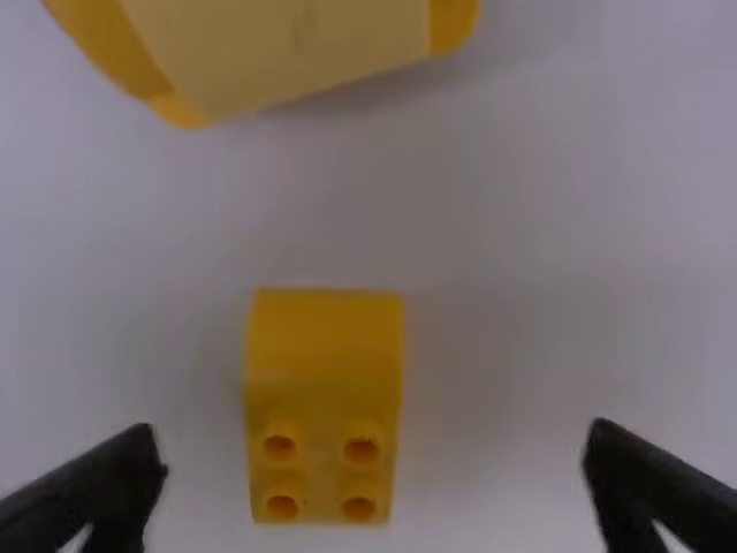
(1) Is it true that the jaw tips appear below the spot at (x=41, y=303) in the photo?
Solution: Yes
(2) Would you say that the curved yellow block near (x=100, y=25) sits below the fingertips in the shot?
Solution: No
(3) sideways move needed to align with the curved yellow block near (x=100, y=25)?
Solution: Left: 34 millimeters
